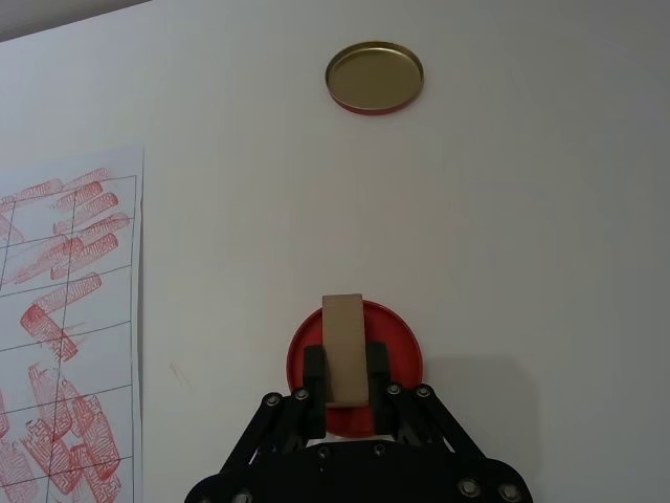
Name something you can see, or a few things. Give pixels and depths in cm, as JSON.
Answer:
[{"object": "flat brass-coloured round disc", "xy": [376, 77], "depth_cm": 28.2}, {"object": "small pale beige wooden stamp", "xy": [344, 347], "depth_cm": 15.9}]

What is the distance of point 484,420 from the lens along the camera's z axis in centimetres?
18.6

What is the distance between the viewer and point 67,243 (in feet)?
0.80

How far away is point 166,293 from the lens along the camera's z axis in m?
0.23

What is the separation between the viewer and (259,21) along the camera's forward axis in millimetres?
320

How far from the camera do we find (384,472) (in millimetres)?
103

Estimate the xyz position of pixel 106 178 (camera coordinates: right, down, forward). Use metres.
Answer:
(-0.145, -0.047, 0.262)

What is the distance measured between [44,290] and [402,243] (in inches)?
8.00

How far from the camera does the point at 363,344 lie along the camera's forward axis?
6.28 inches

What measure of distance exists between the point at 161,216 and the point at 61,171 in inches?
3.29

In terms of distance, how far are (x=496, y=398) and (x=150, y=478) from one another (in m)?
0.16

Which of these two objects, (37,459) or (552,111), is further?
(552,111)

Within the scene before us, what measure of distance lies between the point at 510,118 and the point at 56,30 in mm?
360

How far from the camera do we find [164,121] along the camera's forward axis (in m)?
0.28

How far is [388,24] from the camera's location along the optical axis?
12.10 inches

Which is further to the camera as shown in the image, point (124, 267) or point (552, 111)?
point (552, 111)

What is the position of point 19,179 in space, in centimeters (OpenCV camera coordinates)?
(-20.5, -4.7, 26.7)

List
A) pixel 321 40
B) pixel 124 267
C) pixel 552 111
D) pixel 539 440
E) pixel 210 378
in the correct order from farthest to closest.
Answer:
1. pixel 321 40
2. pixel 552 111
3. pixel 124 267
4. pixel 210 378
5. pixel 539 440
